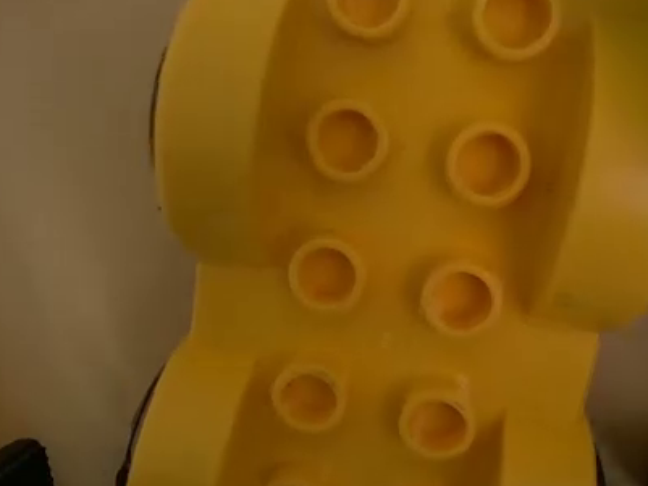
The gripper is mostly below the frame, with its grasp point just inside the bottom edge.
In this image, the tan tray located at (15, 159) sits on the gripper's left.
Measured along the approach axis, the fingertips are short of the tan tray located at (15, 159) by 1.1 inches.
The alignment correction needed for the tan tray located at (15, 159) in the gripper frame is 2.2 inches left and 1.6 inches up.
